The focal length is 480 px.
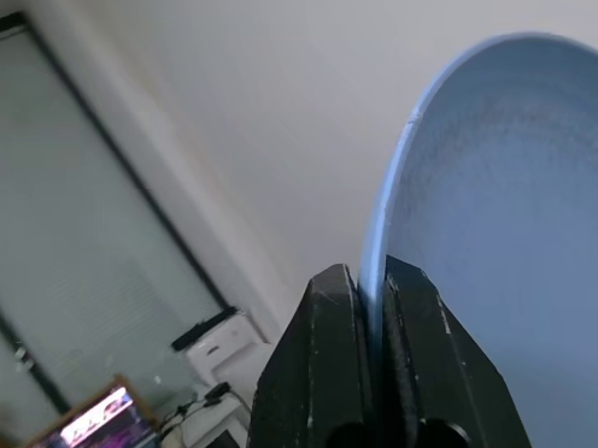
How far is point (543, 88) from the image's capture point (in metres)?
0.150

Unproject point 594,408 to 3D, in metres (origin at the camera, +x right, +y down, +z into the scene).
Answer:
(0.086, 0.054, 0.132)

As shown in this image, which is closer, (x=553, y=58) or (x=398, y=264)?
(x=398, y=264)

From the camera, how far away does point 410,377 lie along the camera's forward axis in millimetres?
64

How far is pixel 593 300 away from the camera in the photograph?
0.490 ft

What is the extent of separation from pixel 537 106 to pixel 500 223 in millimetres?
44

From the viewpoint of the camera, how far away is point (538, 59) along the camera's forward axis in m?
0.144

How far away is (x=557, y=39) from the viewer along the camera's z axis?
0.146m

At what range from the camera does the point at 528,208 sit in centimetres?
14.5

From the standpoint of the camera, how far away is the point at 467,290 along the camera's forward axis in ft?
0.414

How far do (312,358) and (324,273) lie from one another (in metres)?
0.020

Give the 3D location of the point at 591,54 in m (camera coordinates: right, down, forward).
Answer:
(0.094, -0.055, 0.152)

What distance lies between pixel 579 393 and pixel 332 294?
103 mm

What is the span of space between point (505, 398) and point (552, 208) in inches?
4.21

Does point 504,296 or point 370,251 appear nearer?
point 370,251

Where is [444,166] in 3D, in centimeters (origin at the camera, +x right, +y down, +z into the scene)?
(3.9, -1.5, 12.8)

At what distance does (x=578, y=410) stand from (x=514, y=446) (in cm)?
9.1

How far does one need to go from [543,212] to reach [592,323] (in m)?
0.038

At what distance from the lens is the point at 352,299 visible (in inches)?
2.93

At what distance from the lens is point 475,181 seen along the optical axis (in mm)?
136
